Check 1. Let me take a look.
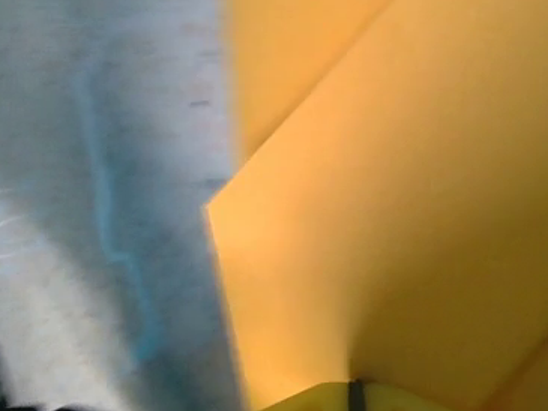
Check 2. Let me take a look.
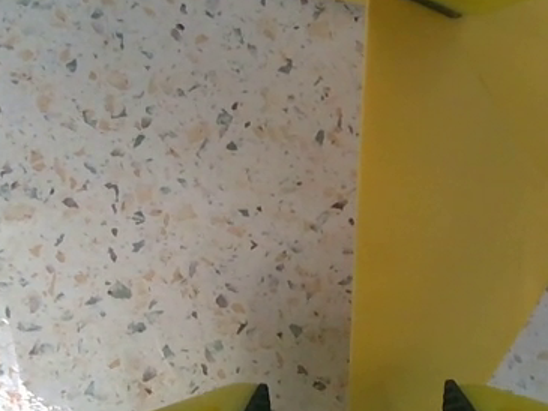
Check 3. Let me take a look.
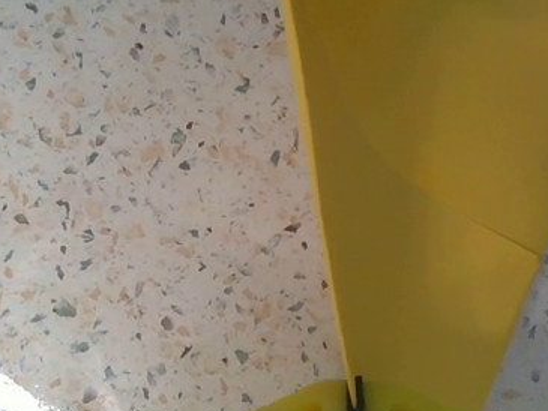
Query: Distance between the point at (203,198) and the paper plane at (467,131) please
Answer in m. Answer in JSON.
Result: {"estimate_m": 0.059}
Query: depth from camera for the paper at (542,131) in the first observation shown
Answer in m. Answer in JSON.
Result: {"estimate_m": 0.060}
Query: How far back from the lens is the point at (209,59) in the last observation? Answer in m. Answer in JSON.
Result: {"estimate_m": 0.130}
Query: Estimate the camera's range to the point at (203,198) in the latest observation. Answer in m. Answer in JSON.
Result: {"estimate_m": 0.126}
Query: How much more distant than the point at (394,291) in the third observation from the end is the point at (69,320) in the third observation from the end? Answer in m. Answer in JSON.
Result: {"estimate_m": 0.154}
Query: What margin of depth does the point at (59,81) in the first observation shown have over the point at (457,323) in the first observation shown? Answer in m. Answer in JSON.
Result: {"estimate_m": 0.099}
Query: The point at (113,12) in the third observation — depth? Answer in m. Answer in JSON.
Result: {"estimate_m": 0.132}
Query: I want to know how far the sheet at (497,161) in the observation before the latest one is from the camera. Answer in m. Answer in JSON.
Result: {"estimate_m": 0.128}
